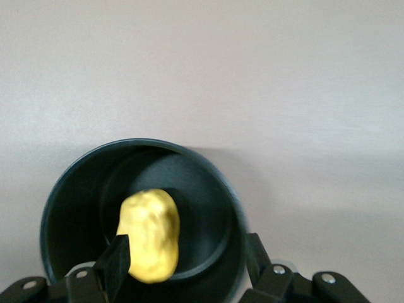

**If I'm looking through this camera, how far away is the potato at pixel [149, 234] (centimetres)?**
Approx. 23 cm.

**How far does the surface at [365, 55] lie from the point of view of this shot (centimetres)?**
Approx. 26 cm.

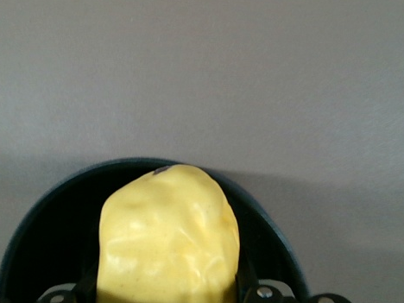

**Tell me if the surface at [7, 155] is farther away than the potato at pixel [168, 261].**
Yes.

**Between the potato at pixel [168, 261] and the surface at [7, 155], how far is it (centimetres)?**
Approx. 23 cm.

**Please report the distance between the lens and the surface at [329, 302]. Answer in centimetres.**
Approx. 11 cm.

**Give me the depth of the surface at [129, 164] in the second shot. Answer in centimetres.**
Approx. 18 cm.

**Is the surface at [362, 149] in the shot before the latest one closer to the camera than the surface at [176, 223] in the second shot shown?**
No.

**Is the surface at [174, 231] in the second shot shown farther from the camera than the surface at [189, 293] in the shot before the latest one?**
No.

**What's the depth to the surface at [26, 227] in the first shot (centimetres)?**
Approx. 29 cm.

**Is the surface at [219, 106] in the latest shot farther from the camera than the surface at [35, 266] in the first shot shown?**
No.

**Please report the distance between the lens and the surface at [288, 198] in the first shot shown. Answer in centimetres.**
Approx. 27 cm.

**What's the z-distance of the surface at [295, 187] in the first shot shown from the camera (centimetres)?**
Approx. 27 cm.

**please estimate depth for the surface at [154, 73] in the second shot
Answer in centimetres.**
Approx. 26 cm.

